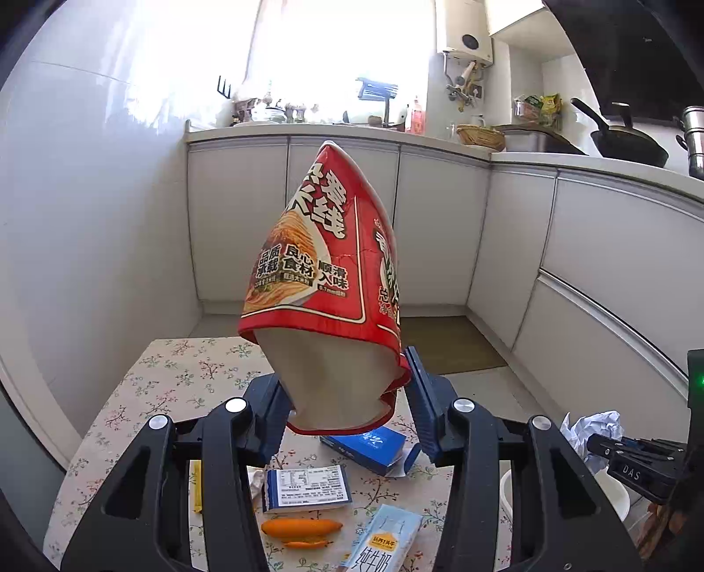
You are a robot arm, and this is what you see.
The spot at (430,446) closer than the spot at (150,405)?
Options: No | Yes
Yes
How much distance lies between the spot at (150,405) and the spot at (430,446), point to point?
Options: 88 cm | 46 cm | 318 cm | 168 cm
46 cm
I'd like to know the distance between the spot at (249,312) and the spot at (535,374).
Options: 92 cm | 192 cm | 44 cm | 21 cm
92 cm
